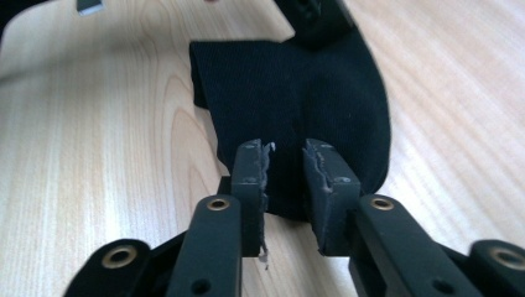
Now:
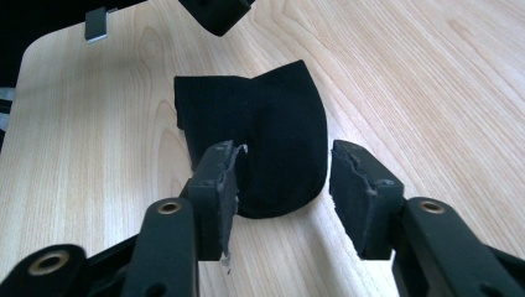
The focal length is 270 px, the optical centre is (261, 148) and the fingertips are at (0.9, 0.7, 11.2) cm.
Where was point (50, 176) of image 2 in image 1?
[37, 168]
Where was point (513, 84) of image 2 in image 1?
out of view
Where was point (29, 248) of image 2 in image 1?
[11, 256]
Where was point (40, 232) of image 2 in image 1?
[25, 236]
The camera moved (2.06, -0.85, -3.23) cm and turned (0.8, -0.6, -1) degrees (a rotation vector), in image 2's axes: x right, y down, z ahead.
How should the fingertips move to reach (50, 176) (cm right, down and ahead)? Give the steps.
Match in image 1: (37, 168)
Lens distortion: small
With the camera's turn undone = (37, 168) rotated by (-0.8, 0.6, 1) degrees = (41, 168)
Shift in x = 41 - 50 = -9 px, too small to triangulate
Depth: about 18.2 cm
Right of the camera: about -14.4 cm
Down from the camera: about 1.9 cm
From the fingertips = (right, down, depth) - fingertips = (-14.4, 1.9, 18.2) - (0.9, 0.7, 11.2) = (-15.3, 1.2, 7.0) cm
Would the fingertips close on that exact spot? no
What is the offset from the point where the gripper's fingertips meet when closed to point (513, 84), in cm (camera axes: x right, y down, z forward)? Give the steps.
Match in image 1: out of view, so can't triangulate
Depth: about 16.5 cm
Right of the camera = (x - centre x) * depth / focal length = (513 - 261) * 16.5 / 270 = 15.4 cm
Down from the camera = (y - centre y) * depth / focal length = (84 - 148) * 16.5 / 270 = -3.9 cm
From the fingertips = (right, down, depth) - fingertips = (15.4, -3.9, 16.5) - (0.9, 0.7, 11.2) = (14.5, -4.6, 5.3) cm
Would the fingertips close on that exact spot? no
